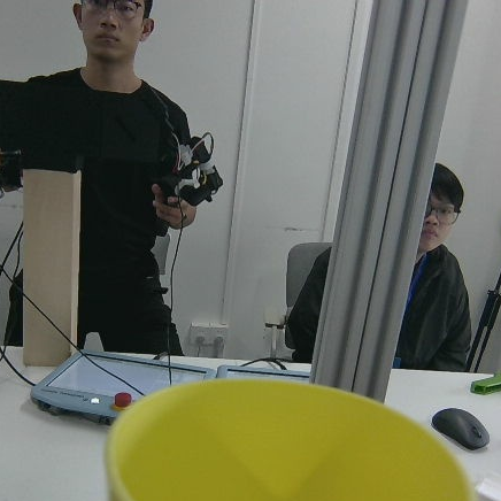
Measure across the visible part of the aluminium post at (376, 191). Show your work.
Real span ≈ 6.6 cm
Endpoints: (342, 184), (426, 201)
Span in the image = sqrt((426 - 342)^2 + (201 - 184)^2) = 86 px
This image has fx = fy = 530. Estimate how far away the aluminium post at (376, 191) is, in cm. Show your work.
Depth = focal length * real span / span in the image = 530 * 6.6 / 86 = 40.7 cm
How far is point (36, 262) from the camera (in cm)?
102.8
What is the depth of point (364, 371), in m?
0.455
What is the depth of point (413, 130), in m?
0.403
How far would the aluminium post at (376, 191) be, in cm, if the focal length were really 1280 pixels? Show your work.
Depth = focal length * real span / span in the image = 1280 * 6.6 / 86 = 98.2 cm
